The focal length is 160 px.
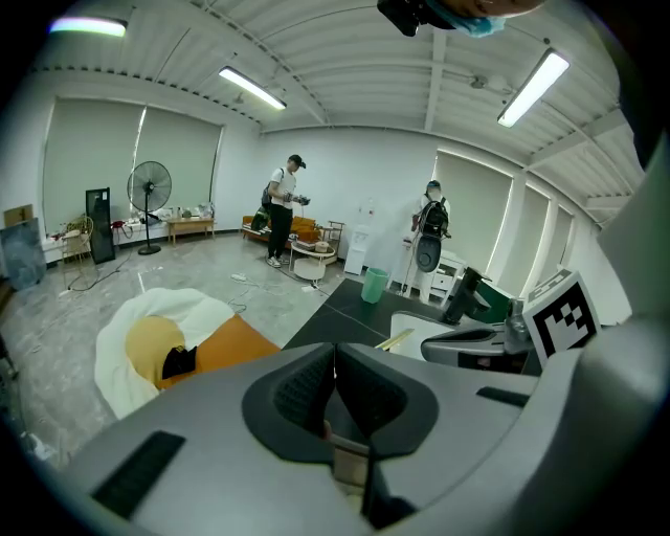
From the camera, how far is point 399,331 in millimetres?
383

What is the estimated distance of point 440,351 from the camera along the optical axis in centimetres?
16.7

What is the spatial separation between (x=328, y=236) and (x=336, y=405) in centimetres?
324.9

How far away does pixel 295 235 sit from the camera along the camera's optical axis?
9.615 ft

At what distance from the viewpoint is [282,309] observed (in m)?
1.561

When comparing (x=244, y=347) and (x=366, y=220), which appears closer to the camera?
(x=244, y=347)

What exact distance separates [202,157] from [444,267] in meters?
5.386

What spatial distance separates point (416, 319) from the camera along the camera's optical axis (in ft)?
1.457

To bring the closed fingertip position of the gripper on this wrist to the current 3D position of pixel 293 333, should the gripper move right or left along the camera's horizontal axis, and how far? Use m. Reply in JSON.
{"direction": "left", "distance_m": 0.356}

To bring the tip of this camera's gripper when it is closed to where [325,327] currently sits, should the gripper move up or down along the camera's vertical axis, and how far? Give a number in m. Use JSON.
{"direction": "down", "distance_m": 0.084}

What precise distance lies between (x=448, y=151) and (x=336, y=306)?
137.87 inches

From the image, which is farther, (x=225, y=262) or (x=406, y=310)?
(x=225, y=262)

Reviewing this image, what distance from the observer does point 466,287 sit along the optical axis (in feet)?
1.384

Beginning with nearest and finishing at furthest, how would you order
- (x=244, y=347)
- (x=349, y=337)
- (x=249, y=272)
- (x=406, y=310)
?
(x=349, y=337), (x=406, y=310), (x=244, y=347), (x=249, y=272)

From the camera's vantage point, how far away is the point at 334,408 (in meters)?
0.175

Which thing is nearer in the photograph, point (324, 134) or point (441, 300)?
point (441, 300)

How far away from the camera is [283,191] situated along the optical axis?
2.045 metres

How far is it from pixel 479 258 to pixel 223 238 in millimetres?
5518

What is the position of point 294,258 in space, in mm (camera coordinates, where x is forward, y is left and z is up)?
(2857, 714, 120)

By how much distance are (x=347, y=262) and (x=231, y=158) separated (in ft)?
12.413

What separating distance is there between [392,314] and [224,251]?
3067 millimetres

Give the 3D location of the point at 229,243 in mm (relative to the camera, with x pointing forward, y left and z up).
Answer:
(3048, 2234, 457)

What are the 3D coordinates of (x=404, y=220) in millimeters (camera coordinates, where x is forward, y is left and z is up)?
(2762, -1327, 828)

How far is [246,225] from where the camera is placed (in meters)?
3.402

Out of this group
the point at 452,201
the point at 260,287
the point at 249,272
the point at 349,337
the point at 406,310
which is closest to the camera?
the point at 349,337

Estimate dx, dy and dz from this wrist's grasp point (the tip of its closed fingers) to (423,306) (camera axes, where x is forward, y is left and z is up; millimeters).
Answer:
(405, -314, -96)

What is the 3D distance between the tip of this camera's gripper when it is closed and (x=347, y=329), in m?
0.249
